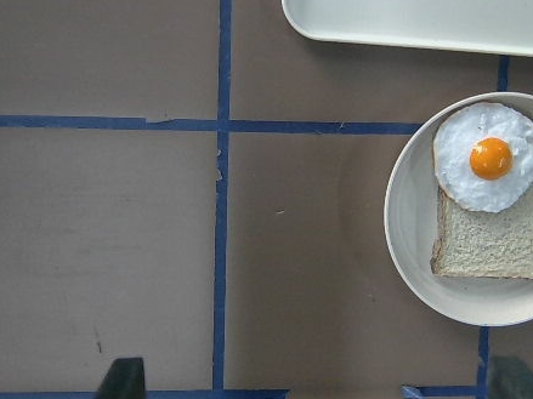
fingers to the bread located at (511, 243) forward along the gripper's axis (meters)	0.320
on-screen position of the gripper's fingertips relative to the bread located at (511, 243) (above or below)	below
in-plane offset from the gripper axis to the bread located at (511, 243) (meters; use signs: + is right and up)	0.193, -0.042
